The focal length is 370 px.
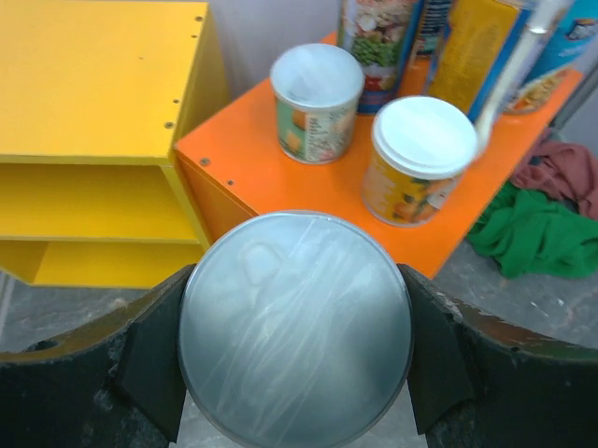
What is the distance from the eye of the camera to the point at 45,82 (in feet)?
1.171

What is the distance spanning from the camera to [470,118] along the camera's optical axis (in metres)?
0.268

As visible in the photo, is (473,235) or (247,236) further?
(473,235)

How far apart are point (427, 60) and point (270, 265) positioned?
0.352 metres

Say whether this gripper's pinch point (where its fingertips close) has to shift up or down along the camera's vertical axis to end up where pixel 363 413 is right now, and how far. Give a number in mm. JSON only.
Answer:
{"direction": "down", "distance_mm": 37}

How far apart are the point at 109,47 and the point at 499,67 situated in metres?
0.378

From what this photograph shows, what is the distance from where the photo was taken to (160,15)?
1.362 feet

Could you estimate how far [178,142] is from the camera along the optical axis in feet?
1.059

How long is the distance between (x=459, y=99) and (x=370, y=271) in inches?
7.87

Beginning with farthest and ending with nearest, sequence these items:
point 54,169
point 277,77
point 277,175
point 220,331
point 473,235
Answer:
1. point 473,235
2. point 54,169
3. point 277,175
4. point 277,77
5. point 220,331

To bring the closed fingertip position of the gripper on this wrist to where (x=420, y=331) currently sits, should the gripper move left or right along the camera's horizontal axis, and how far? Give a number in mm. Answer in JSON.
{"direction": "right", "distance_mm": 37}

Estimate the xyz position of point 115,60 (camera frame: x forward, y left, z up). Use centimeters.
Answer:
(37.6, 19.7, 17.0)

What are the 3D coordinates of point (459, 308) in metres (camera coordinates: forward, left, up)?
(0.096, -0.041, -0.022)

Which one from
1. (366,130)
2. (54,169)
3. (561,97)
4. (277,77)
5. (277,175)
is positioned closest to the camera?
(277,77)

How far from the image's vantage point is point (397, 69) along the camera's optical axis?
30.3 centimetres

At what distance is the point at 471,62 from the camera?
237mm

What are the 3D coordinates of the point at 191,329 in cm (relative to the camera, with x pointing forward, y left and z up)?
(11.1, 3.5, -3.2)

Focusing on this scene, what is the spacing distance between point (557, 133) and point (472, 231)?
1.382 ft

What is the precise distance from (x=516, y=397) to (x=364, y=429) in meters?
0.059

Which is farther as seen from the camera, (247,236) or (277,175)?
(277,175)

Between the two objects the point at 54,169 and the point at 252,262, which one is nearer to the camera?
the point at 252,262

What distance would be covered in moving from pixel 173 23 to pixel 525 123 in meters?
0.385

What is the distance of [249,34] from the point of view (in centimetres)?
53.2

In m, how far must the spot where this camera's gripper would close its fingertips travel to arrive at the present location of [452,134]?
0.149

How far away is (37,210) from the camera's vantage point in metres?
0.468

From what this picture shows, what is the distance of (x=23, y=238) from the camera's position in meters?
0.456

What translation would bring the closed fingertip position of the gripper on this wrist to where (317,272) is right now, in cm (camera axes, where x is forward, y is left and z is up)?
(-3.2, -0.6, 0.4)
